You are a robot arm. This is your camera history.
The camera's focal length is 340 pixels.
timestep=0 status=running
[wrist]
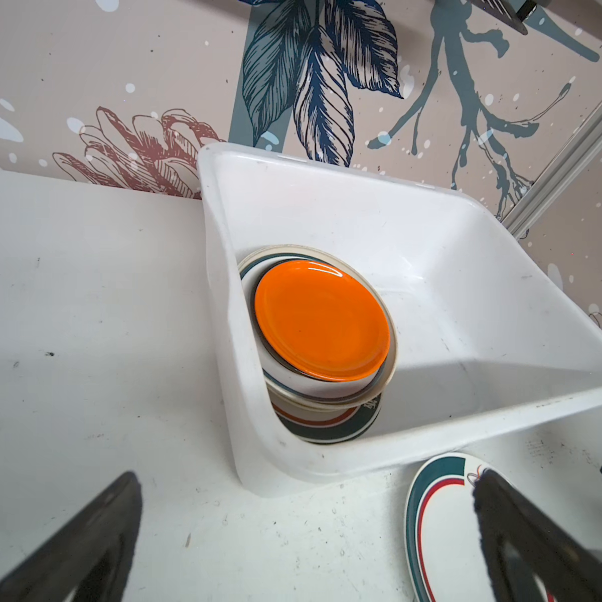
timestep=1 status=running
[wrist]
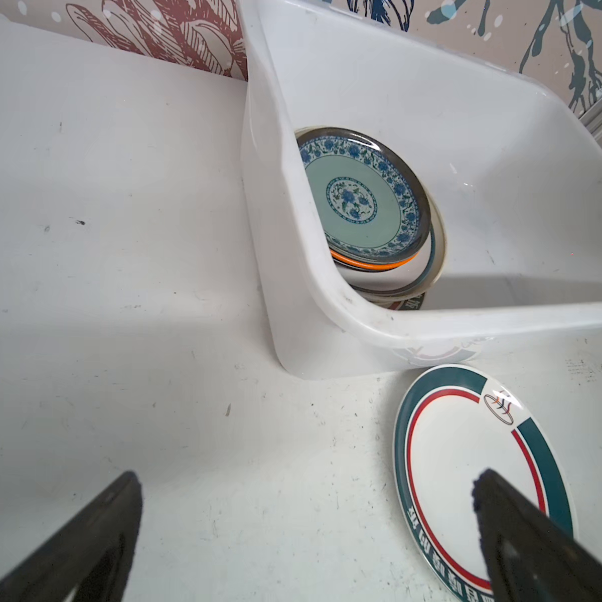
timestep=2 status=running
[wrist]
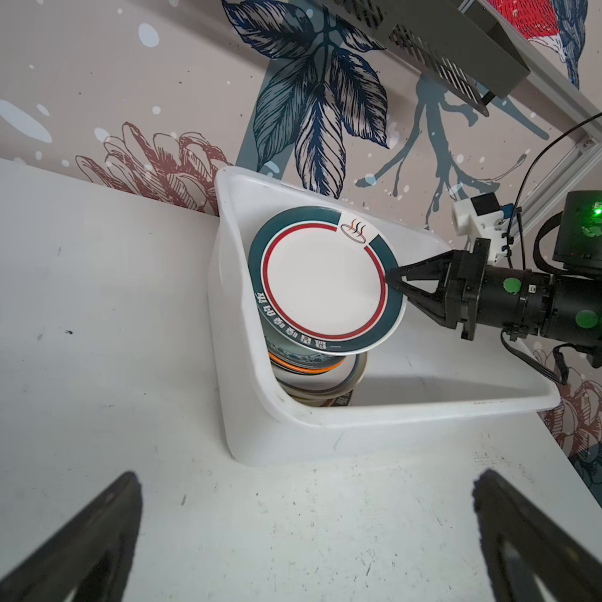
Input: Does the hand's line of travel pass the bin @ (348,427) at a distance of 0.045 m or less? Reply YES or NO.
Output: NO
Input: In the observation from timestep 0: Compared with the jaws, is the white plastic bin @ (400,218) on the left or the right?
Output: Right, no doubt.
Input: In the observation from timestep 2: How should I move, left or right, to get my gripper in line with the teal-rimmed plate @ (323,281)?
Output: Looks like right.
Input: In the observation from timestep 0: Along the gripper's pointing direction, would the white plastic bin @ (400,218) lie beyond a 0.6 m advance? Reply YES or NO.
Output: NO
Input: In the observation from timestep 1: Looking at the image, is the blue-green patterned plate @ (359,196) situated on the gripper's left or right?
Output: Easy: right.
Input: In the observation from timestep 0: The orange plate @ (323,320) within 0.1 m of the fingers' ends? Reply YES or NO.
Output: NO
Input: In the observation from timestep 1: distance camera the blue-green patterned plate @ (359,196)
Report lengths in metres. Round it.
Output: That's 0.34 m.
